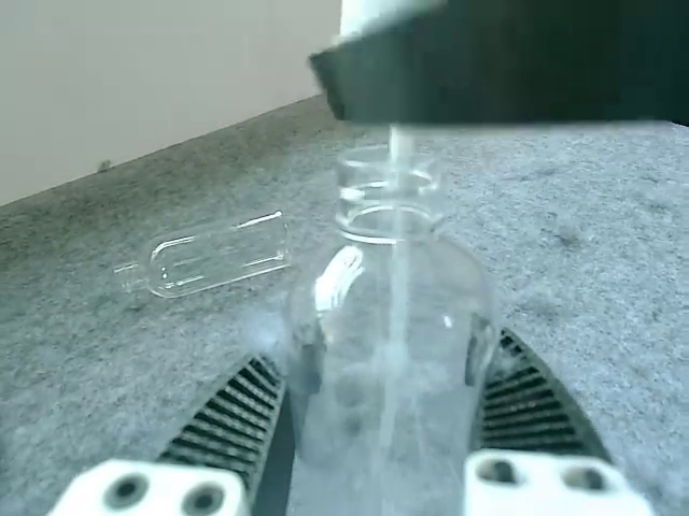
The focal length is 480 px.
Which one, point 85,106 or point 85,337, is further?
point 85,106

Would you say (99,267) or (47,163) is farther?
(47,163)

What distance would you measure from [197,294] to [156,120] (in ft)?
0.808

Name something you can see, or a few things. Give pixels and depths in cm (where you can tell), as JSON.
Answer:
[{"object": "uncapped bottle", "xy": [205, 255], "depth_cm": 35.5}, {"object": "upright clear bottle", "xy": [355, 355]}]

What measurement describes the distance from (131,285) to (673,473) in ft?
1.054

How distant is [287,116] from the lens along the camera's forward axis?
0.574m

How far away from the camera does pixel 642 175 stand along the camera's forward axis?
441 millimetres

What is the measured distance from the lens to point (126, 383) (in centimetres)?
26.3

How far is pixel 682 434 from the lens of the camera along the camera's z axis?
0.760 ft

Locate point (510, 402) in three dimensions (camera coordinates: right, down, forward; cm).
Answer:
(3.3, 2.9, 9.5)

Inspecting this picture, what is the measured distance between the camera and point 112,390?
0.259m

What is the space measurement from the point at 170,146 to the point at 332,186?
0.191 meters

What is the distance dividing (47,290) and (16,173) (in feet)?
0.498

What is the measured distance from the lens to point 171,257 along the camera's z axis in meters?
0.354

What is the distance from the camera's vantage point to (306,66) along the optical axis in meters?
0.593

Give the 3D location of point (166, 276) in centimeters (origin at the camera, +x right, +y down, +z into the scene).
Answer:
(-12.3, 1.4, 33.6)

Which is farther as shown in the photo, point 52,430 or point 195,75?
point 195,75

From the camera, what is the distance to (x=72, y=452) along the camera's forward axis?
231mm
